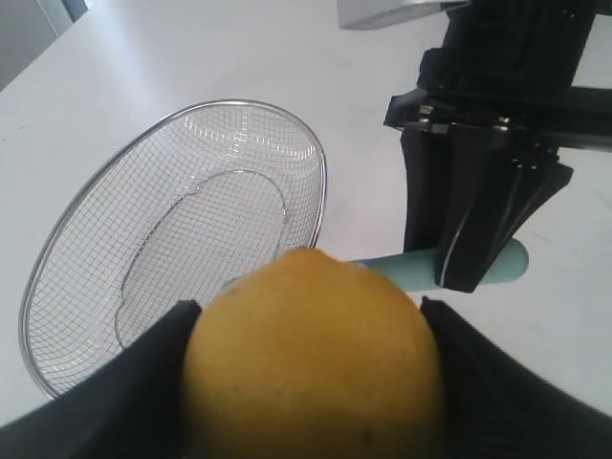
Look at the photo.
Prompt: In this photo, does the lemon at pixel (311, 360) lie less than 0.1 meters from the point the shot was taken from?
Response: Yep

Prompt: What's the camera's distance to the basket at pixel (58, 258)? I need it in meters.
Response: It's roughly 0.397 meters from the lens.

